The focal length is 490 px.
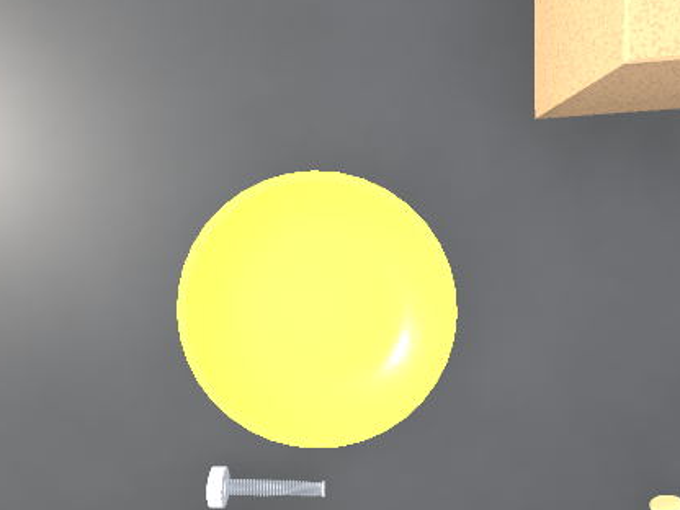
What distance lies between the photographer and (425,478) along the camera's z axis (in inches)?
7.17

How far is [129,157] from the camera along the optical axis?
0.179m

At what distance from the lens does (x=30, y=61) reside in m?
0.178

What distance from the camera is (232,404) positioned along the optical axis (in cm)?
16.5

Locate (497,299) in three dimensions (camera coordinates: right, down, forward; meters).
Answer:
(0.057, 0.017, 0.180)

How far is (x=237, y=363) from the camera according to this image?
0.568 feet

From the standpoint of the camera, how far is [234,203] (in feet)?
0.532

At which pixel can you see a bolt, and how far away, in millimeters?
[254, 486], 173 millimeters

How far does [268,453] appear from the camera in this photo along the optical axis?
7.16 inches

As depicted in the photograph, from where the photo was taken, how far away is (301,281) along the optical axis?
0.578 feet

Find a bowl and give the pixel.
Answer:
(316, 309)

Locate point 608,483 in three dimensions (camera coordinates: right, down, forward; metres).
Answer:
(0.101, 0.086, 0.182)
